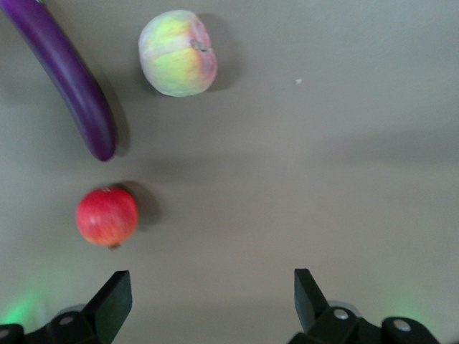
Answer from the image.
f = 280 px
The peach-like fruit at 178,52 measures 0.071 m across.
Comparing the peach-like fruit at 178,52 with the red fruit at 107,216, the object at greater depth is the red fruit.
Taking depth into account, the peach-like fruit at 178,52 and the red fruit at 107,216 are 0.218 m apart.
The eggplant lies at roughly 0.288 m from the camera.
